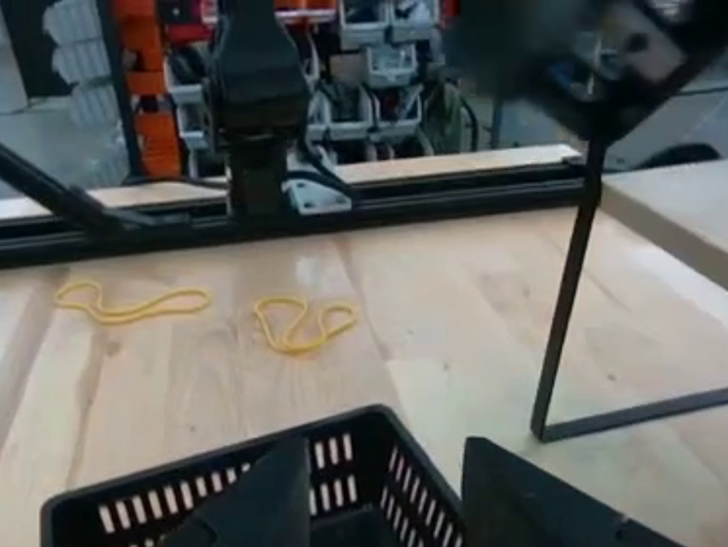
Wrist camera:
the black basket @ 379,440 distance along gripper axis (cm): 16.5
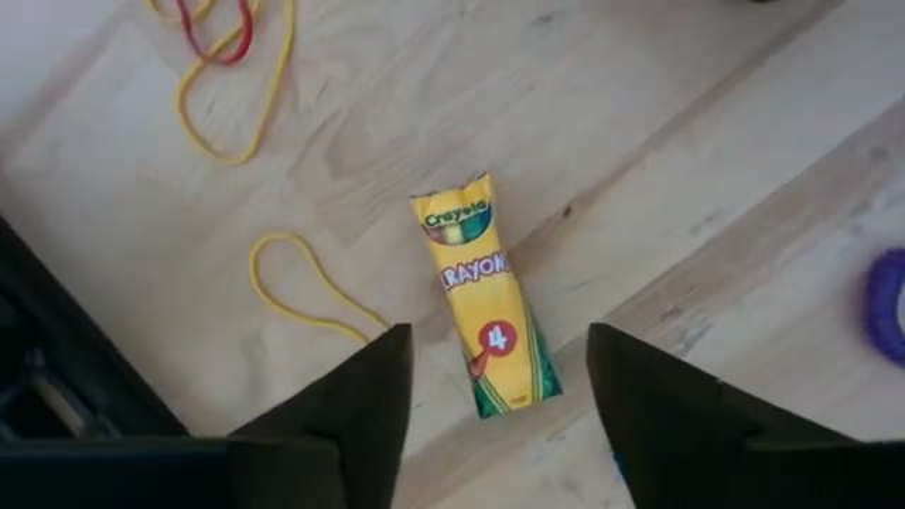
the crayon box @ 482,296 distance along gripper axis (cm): 6.7
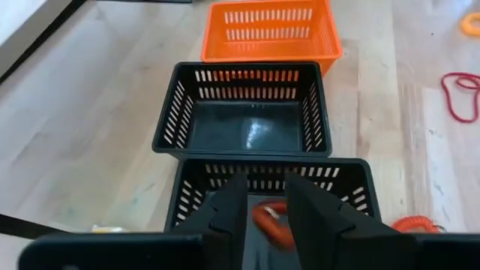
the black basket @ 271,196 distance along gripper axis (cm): 10.6
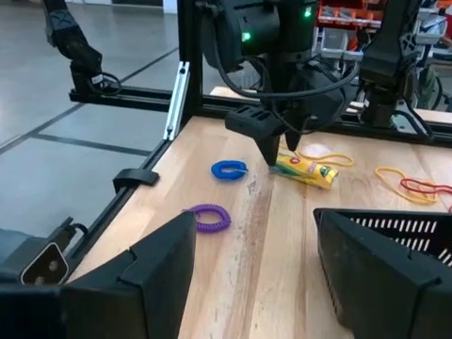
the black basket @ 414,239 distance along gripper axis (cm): 18.5
